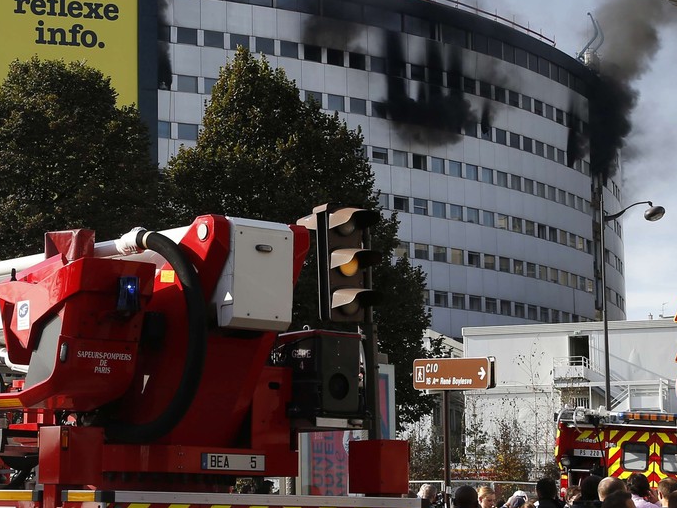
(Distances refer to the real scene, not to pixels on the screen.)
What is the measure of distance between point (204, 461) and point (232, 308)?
1.01 m

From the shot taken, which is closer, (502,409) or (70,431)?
(70,431)

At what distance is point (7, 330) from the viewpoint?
10144mm

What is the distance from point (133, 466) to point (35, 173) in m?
28.7

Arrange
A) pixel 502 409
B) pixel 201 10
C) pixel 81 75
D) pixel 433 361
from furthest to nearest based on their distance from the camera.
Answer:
pixel 201 10
pixel 502 409
pixel 81 75
pixel 433 361

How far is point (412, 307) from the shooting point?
41547 mm

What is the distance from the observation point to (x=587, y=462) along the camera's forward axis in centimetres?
2636

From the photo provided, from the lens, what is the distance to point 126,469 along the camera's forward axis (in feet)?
31.4

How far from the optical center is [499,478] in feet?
136

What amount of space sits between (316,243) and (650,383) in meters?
51.9

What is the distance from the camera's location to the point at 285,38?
74.2 m

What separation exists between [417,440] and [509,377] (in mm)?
14159

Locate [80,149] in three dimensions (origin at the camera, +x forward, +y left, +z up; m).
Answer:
(37.58, 6.33, 2.57)

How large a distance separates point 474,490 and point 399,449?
6.13ft

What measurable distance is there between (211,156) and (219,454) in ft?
97.3

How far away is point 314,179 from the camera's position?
39.5 metres

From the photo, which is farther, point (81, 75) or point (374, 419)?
point (81, 75)

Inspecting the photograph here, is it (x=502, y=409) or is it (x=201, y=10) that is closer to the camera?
(x=502, y=409)

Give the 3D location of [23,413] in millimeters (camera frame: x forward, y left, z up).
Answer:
(10690, 2210, -1120)

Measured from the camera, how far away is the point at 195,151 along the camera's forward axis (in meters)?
39.3

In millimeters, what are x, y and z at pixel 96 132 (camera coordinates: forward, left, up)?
(38297, 6050, 3043)

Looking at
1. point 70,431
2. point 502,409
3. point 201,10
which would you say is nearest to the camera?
point 70,431

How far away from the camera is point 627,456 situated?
2699cm
